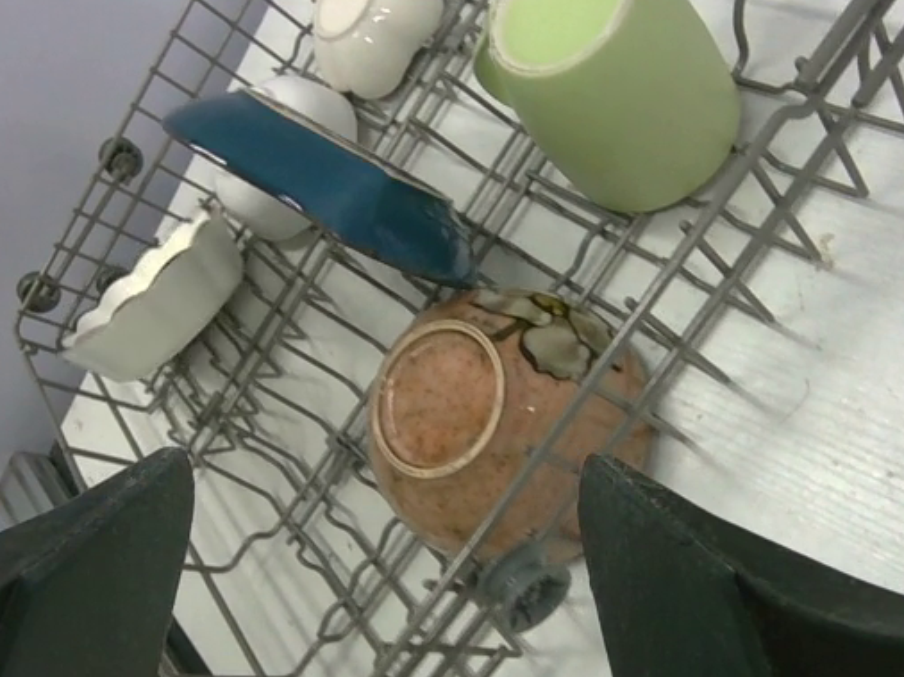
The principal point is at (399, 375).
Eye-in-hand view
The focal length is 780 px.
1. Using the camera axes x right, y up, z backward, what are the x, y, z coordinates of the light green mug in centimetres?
7.0, 11.1, -27.2
